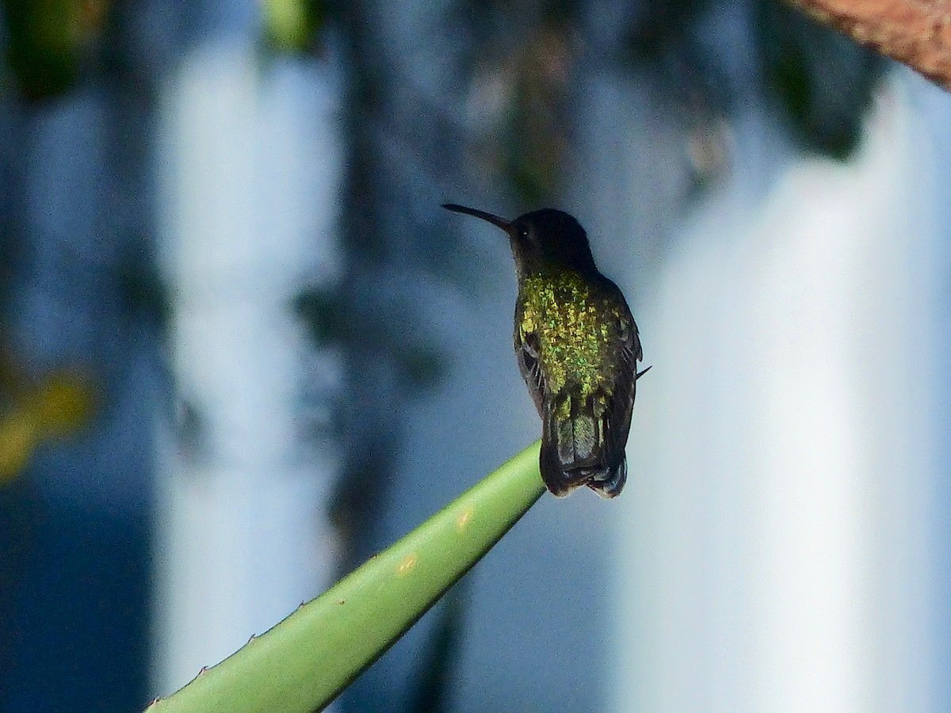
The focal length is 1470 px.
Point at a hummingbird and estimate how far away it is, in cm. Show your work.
Position in the image: (570, 352)
Endpoints: (542, 209), (605, 497)
Span in pixels = sqrt((605 - 542)**2 + (497 - 209)**2) = 295 px
True span ~ 7.3 cm
Depth = focal length * true span / span in pixels = 1470 * 7.3 / 295 = 36.4 cm
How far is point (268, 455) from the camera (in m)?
0.489
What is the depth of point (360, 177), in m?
0.492
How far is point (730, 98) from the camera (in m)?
0.496
